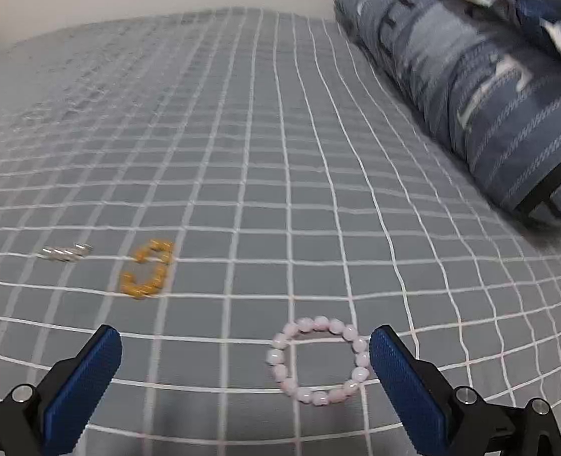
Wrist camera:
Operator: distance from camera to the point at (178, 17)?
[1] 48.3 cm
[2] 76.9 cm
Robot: [2]
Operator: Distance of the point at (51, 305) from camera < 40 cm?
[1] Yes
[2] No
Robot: [1]
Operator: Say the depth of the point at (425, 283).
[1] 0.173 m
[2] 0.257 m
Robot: [2]
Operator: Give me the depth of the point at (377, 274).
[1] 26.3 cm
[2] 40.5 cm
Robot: [1]
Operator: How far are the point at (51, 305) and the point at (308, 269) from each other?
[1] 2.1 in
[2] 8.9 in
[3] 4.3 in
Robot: [2]
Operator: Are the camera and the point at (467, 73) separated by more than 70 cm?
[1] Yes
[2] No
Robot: [2]
